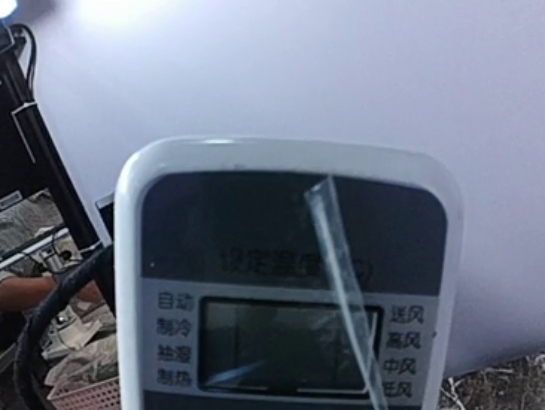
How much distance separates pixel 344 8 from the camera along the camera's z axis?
618 millimetres

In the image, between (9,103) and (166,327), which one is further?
(9,103)

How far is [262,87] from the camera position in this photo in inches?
26.46

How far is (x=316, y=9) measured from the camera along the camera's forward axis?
0.626 metres

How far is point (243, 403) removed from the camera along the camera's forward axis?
0.257 ft

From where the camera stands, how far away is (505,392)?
615 mm

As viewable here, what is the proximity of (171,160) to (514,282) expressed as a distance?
27.72 inches

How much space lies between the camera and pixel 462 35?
0.597 m

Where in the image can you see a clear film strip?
[353,322]

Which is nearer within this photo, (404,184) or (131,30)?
(404,184)

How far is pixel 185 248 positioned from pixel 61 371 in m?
1.118

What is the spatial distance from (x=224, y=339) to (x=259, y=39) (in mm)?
623

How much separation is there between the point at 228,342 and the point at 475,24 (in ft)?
2.061

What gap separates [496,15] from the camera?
58.0 centimetres

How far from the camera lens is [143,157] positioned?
0.077 metres

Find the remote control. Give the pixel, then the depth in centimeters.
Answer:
[286,366], 7.8 centimeters

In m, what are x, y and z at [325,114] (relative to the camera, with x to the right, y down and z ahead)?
(0.069, -0.120, 0.665)

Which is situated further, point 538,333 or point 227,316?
point 538,333

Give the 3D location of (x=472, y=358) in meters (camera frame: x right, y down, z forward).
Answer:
(0.299, 0.225, 0.697)
